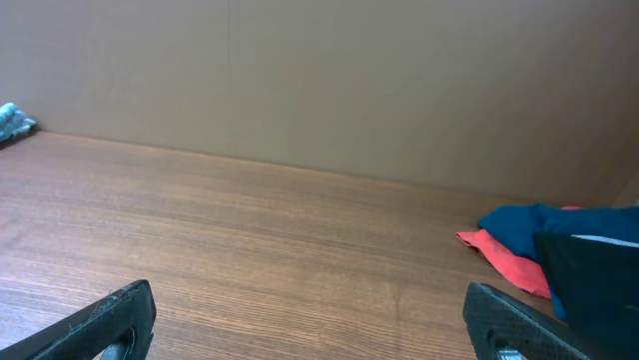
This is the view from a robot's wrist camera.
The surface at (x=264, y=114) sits 58 centimetres from the camera.
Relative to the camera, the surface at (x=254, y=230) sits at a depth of 43 centimetres.
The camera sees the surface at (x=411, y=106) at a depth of 54 centimetres.
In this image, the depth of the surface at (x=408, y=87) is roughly 52 centimetres.
